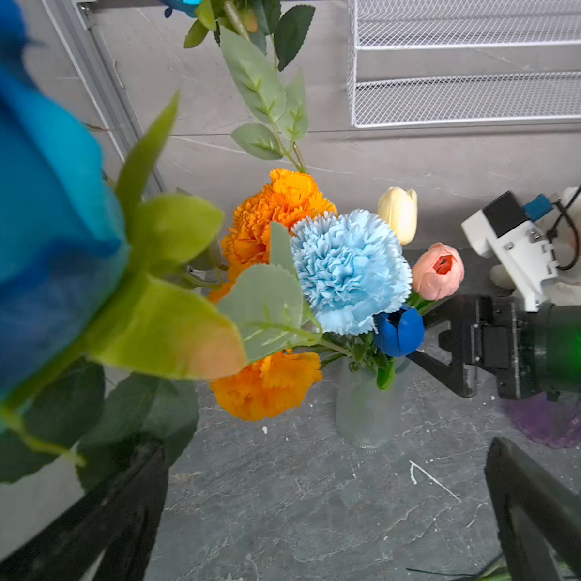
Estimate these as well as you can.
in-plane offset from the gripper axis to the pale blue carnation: 0.4 inches to the right, 0.7 inches up.
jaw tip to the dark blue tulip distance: 5.4 inches.
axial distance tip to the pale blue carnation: 3.4 inches.
